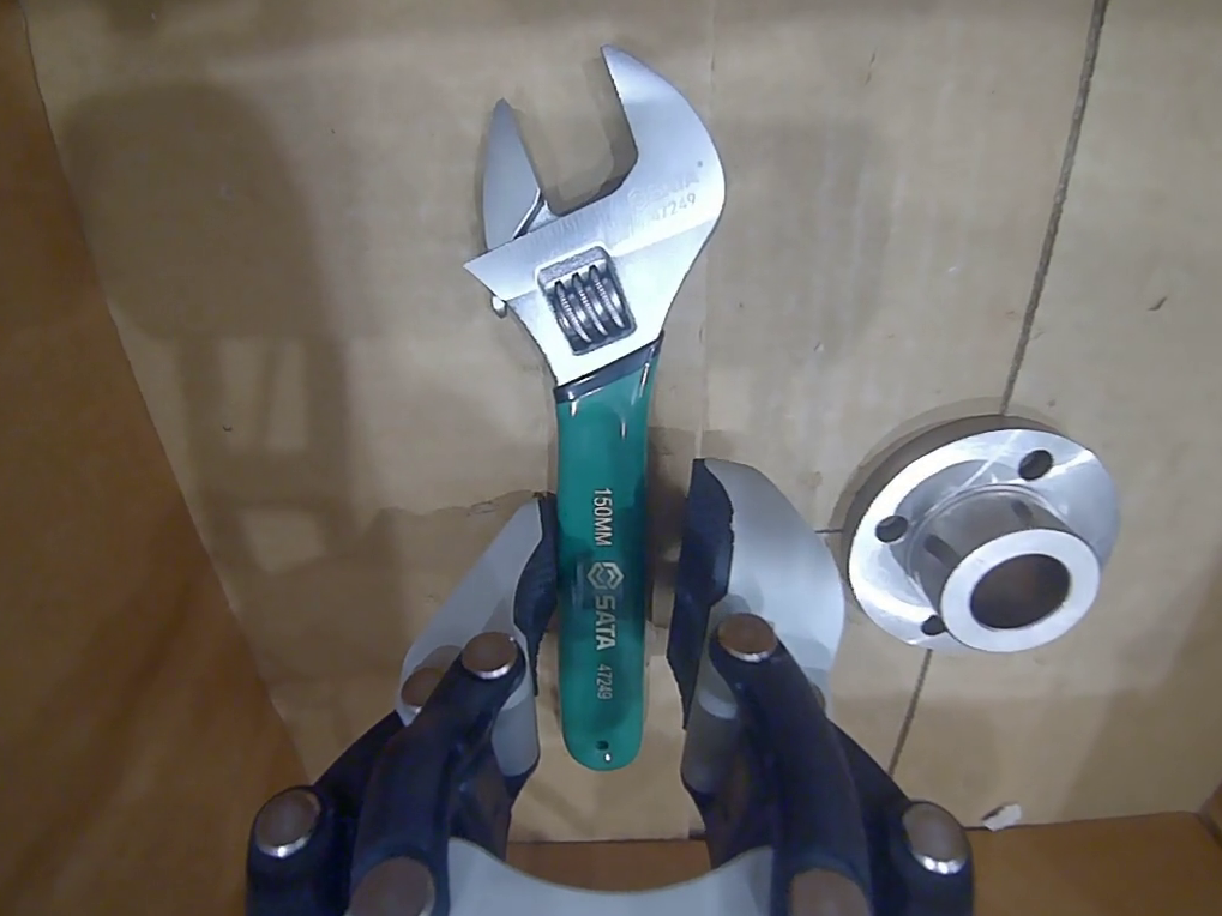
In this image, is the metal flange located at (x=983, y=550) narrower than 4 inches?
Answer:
Yes.
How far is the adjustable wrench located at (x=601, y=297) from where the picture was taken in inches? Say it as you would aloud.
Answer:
Four inches.
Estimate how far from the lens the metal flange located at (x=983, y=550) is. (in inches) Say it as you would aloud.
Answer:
Four inches.
